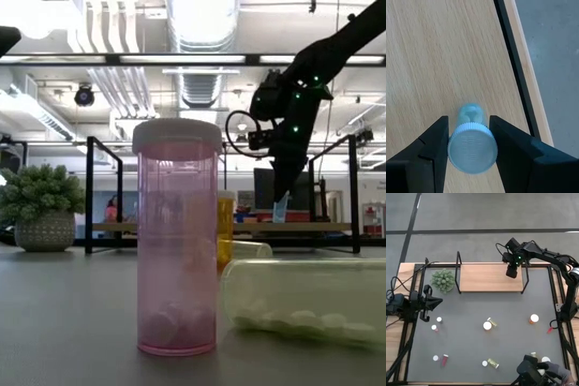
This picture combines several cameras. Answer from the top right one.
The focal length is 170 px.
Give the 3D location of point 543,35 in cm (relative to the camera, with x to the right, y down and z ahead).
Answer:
(35.7, -36.1, 108.7)

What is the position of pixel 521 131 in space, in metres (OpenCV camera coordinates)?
(0.018, 0.017, 0.087)

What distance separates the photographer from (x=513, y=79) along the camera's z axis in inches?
6.35

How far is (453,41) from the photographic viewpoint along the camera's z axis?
0.478ft

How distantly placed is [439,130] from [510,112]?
0.305ft

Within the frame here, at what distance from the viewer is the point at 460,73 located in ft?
0.487

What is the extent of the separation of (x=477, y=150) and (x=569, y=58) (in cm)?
120.9

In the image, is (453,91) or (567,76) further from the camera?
(567,76)

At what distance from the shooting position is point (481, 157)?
0.087 meters

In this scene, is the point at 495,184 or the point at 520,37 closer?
the point at 495,184

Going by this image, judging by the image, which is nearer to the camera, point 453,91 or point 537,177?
point 537,177

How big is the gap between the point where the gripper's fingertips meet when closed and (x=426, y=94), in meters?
0.057

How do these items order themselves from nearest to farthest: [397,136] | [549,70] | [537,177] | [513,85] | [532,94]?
[537,177] < [397,136] < [513,85] < [532,94] < [549,70]

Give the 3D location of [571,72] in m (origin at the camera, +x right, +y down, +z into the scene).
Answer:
(0.540, -0.150, 1.152)

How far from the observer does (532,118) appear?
0.650 ft

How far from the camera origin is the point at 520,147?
0.073m

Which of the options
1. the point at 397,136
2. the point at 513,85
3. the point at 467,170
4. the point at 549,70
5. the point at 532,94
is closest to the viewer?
the point at 467,170

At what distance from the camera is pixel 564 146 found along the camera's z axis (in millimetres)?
1176

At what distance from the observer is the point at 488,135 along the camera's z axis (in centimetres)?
8.7

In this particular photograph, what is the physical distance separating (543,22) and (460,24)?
3.531ft

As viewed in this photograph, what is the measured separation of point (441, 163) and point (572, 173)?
1.94 inches

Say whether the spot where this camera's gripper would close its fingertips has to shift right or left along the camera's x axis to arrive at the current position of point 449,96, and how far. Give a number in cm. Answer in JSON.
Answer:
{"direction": "left", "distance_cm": 2.3}

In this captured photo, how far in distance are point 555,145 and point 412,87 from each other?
3.888 feet

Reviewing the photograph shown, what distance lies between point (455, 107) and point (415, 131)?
1.58 inches

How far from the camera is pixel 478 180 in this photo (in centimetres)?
15.9

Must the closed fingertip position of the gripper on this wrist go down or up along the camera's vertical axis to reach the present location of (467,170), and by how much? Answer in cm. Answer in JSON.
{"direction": "down", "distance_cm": 1.8}

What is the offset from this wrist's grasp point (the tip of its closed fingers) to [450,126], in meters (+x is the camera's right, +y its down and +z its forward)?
(-0.022, 0.008, 0.039)
